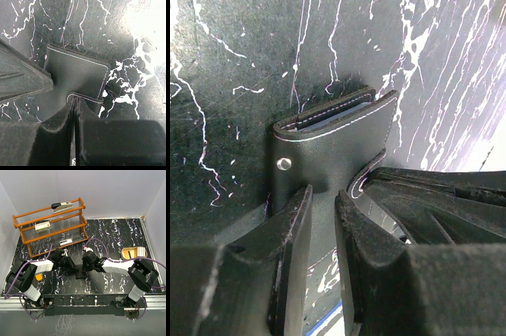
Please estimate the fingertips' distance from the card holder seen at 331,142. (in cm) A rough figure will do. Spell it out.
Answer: three centimetres
